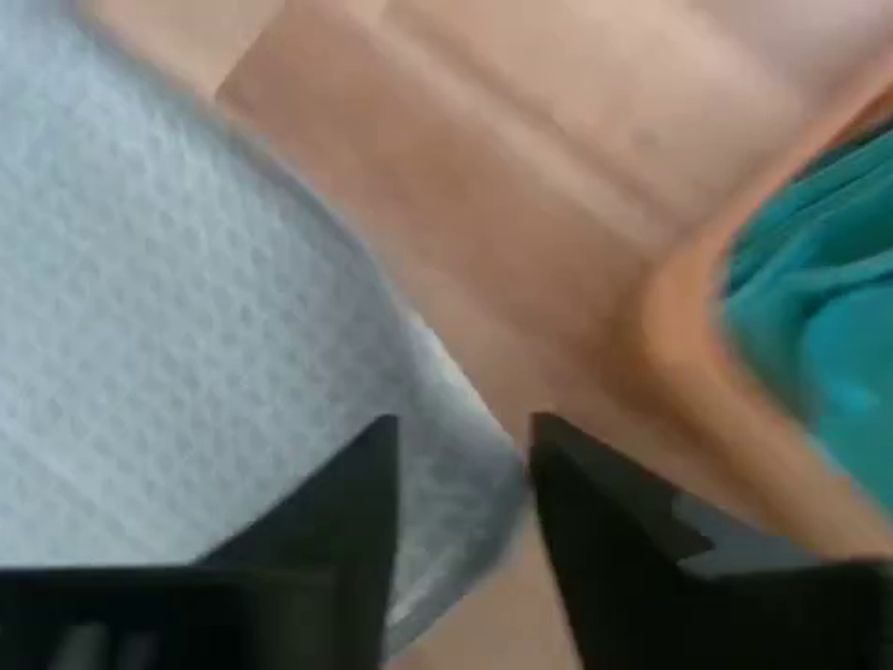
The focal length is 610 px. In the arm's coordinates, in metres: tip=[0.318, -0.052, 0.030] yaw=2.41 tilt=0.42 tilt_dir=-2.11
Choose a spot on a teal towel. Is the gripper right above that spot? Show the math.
Teal towel: pixel (860, 309)
Where the gripper would land: (472, 424)
Error right in the picture ~ 0.074 m
Error up in the picture ~ 0.024 m
Picture right, in the arm's axes = (cos(yaw), sin(yaw)) = (cos(2.41), sin(2.41)) = (-0.744, 0.668)
Picture up, in the arm's axes = (-sin(yaw), cos(yaw)) = (-0.668, -0.744)
Move = error right * picture right + error up * picture up = 0.074 * (-0.744, 0.668) + 0.024 * (-0.668, -0.744) = (-0.071, 0.032) m
Goal = tip + move = (0.318, -0.052) + (-0.071, 0.032) = (0.247, -0.020) m
Length of the move = sqrt((-0.071)**2 + 0.032**2) = 0.078 m
Lined up (within 0.02 m)? 0.078 >= 0.02, so no
